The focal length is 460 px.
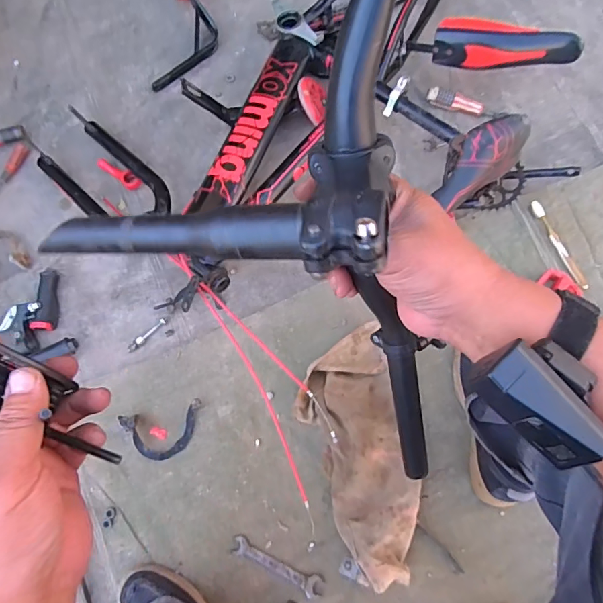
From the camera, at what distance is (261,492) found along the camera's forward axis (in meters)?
0.723

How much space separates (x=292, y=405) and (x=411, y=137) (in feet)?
1.809

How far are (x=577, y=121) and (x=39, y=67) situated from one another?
105.4 cm

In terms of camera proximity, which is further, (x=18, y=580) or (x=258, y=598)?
(x=258, y=598)

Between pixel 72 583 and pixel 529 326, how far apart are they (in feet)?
0.951

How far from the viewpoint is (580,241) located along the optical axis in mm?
854

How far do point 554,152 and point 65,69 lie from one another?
95.0 centimetres

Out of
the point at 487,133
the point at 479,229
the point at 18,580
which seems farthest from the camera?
the point at 479,229

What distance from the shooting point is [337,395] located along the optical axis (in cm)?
71.5

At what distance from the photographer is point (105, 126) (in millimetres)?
851

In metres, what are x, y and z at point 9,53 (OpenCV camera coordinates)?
(-0.571, -0.485, 0.893)

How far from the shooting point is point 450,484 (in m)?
0.727

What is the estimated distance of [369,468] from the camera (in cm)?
69.5

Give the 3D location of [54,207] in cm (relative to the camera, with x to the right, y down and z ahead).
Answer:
(-43.7, -16.7, 80.8)

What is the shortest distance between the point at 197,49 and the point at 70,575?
911 millimetres

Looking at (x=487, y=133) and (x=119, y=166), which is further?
(x=119, y=166)

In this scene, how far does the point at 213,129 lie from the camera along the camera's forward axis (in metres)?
0.862

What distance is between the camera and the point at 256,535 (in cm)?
70.5

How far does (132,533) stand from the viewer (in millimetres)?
700

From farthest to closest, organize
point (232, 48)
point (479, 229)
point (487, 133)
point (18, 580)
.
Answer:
point (232, 48)
point (479, 229)
point (487, 133)
point (18, 580)

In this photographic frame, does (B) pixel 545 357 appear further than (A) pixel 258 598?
No

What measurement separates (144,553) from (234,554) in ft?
0.451

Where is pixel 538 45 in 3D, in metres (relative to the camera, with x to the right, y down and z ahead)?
(0.391, -0.422, 0.754)
